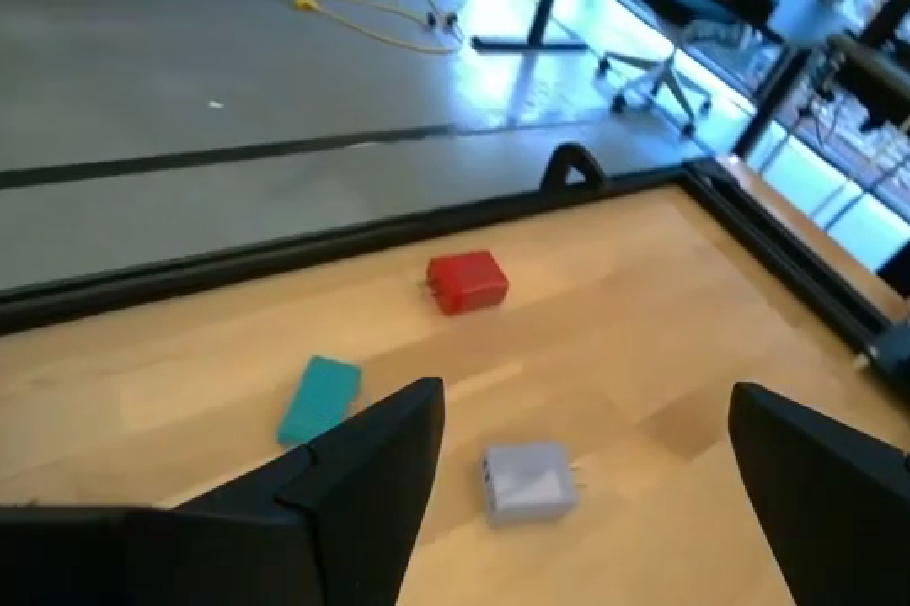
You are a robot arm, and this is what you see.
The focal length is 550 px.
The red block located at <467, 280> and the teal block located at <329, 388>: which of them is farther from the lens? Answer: It would be the red block.
